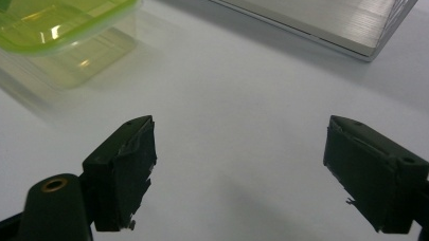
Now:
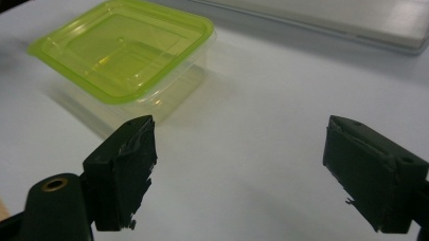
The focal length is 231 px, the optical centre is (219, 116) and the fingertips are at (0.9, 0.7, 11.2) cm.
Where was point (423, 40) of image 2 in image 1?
[374, 49]
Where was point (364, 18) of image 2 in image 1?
[327, 22]
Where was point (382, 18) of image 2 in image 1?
[342, 25]
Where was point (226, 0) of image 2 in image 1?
out of view
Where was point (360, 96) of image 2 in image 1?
[317, 94]
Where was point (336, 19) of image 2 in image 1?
[301, 19]
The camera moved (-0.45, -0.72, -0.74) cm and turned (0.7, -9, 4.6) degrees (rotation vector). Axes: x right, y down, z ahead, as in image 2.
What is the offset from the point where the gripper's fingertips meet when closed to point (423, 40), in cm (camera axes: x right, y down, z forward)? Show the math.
In image 1: (374, 49)
Lens distortion: small
With the camera's turn undone = (374, 49) rotated by (-0.7, 9, -4.6) degrees = (426, 28)
Parallax in y = 28 − 40 = -12 px
Pixels from centre = 28 − 116 = -88 px
Depth = (focal length × move down − pixels from centre × move ahead) ÷ parallax = (231 × (-0.72) − (-88) × (-0.74)) ÷ (-12) = (-166.32 − 65.12) ÷ (-12) = -231.44 ÷ (-12) = 19.3 cm
Right of the camera = (x − centre x) × depth ÷ focal length = (423 − 219) × 19.3 ÷ 231 = 17.0 cm
Down from the camera = (y − centre y) × depth ÷ focal length = (40 − 116) × 19.3 ÷ 231 = -6.3 cm
From the fingertips = (right, down, depth) − fingertips = (17.0, -6.3, 19.3) − (0.9, 0.7, 11.2) = (16.1, -7.0, 8.1) cm
Would closing now pinch that exact spot? no
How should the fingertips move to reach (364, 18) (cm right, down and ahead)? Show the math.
In image 1: (327, 22)
Lens distortion: small, but there's too little parallax to triangulate reliably
Estimated depth ≈ 22.8 cm
Right of the camera ≈ 14.5 cm
Down from the camera ≈ -9.8 cm
From the fingertips = (right, down, depth) − fingertips = (14.5, -9.8, 22.8) − (0.9, 0.7, 11.2) = (13.6, -10.5, 11.6) cm
Would closing now pinch that exact spot? no
